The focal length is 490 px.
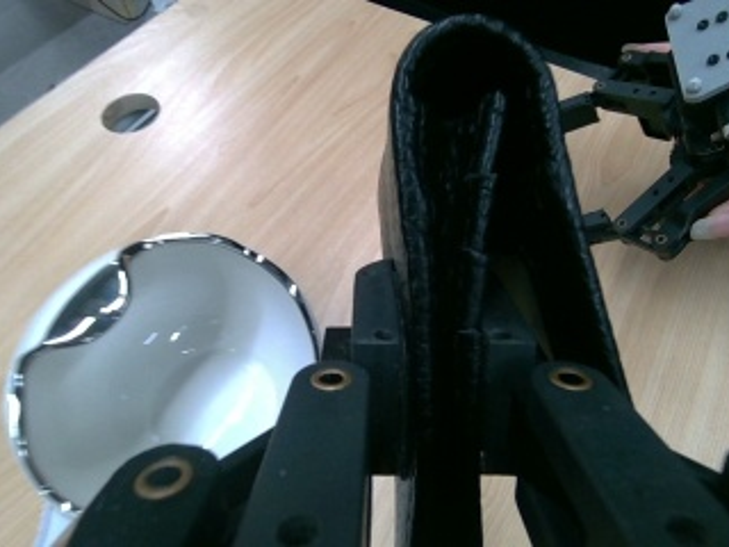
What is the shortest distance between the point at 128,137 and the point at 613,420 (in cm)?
43.4

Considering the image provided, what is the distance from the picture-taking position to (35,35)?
138.5cm

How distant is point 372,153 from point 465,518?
345 mm

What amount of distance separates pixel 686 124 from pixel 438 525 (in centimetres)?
26.1

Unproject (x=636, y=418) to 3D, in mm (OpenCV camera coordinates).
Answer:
(35, 18, 62)

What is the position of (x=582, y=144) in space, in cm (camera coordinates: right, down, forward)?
(17.9, -10.6, 40.1)

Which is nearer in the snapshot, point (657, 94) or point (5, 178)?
point (657, 94)

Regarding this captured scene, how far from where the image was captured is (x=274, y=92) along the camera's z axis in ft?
1.433

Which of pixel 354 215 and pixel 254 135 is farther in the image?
pixel 254 135

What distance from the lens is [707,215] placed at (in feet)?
0.844

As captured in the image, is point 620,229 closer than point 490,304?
No

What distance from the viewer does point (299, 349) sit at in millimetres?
255

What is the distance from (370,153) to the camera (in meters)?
0.399

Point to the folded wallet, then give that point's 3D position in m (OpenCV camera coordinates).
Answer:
(481, 172), at (0.021, -0.018, 0.088)

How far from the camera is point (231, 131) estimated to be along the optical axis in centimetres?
41.2

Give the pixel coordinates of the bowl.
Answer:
(162, 352)

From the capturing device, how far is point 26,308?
32.8 centimetres

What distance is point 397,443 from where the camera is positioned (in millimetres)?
81

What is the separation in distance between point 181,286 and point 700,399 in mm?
305
